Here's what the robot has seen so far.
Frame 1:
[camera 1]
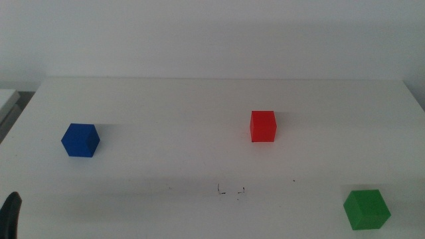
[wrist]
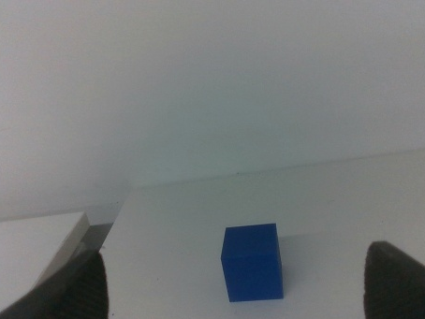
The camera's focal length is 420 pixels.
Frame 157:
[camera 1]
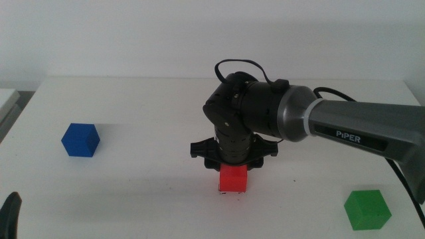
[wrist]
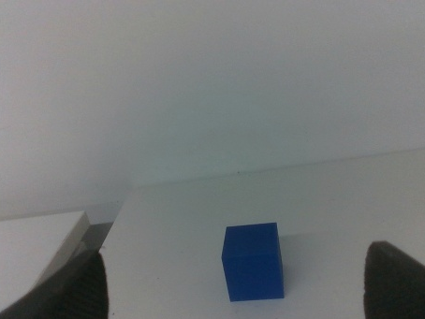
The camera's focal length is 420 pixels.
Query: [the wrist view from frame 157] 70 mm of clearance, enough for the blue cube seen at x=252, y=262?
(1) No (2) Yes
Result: 2
